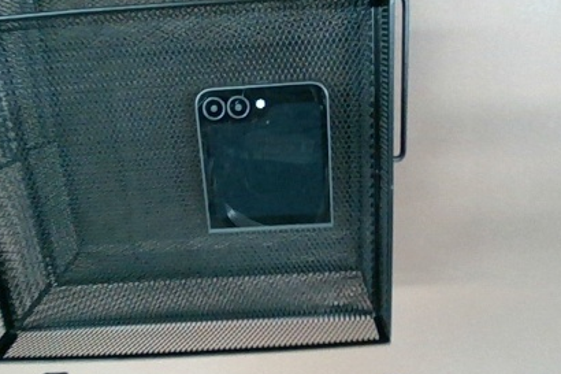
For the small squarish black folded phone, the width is 3 inches.
